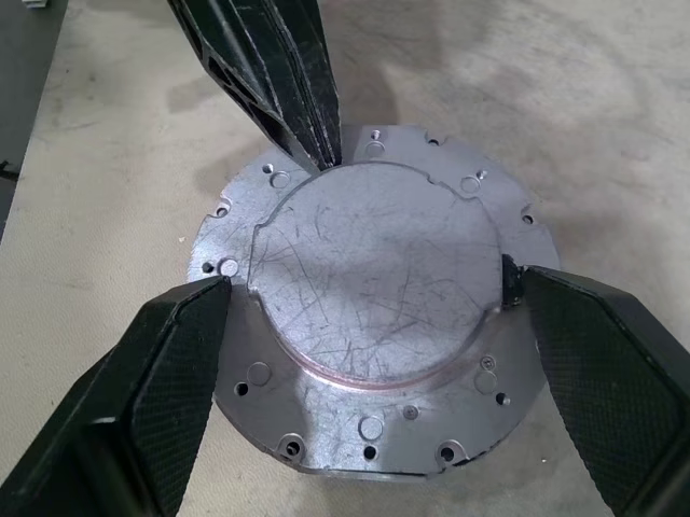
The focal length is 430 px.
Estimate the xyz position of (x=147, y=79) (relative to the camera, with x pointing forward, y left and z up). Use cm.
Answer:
(15.6, 7.1, 6.6)

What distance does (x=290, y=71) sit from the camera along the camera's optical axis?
0.316 ft

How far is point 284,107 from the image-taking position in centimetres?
9.6

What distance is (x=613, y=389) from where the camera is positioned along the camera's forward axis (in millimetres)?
67

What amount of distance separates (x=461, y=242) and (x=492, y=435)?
4.2 cm

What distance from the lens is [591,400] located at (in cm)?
7.2

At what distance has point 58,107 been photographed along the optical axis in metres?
0.150

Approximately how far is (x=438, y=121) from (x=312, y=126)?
0.070 metres

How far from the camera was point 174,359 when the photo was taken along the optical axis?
0.068 m

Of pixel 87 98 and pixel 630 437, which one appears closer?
pixel 630 437

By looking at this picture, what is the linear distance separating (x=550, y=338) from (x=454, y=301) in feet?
0.067

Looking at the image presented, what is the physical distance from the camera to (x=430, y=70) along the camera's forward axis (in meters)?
0.162

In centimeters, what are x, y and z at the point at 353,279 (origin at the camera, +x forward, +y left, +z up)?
(9.7, -0.3, -0.5)

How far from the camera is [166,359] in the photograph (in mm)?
65

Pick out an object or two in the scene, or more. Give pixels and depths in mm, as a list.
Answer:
- lid (377,284): 96 mm

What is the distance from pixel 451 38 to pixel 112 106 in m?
0.131

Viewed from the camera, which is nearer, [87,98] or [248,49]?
[248,49]
